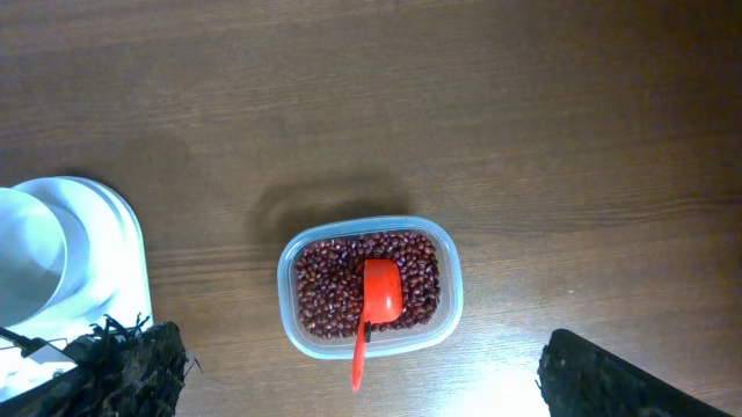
1. How far does the scoop at 383,282 sit from the gripper fingertips?
24.0 cm
2. How much does the wrist need to advance for the fingertips to be even with the container at 392,342?
18.2 cm
3. Does the container at 392,342 lie left or right of the jaws?
right
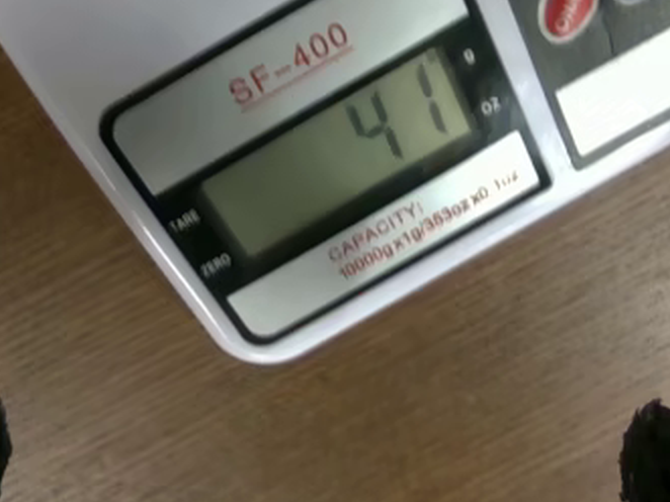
4. How far does the scale at 359,39 sit from the gripper fingertips?
6.5 cm
5. How much does the wrist need to advance for the fingertips to be even with the display at 377,132?
4.3 cm
